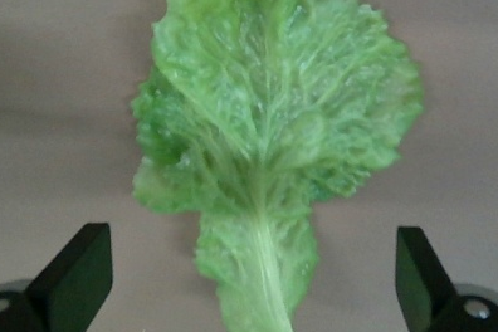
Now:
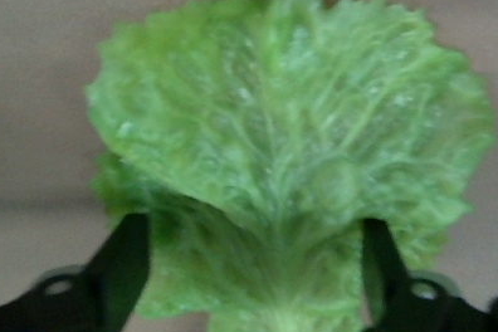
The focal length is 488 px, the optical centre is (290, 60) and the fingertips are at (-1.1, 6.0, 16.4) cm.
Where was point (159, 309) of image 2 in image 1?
[166, 207]
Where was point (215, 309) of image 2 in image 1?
[208, 210]
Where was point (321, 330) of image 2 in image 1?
[282, 228]
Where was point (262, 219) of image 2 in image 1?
[253, 147]
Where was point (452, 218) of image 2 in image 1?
[387, 162]
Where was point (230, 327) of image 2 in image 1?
[217, 223]
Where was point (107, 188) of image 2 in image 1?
[142, 109]
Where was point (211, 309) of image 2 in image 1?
[205, 210]
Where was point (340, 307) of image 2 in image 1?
[296, 213]
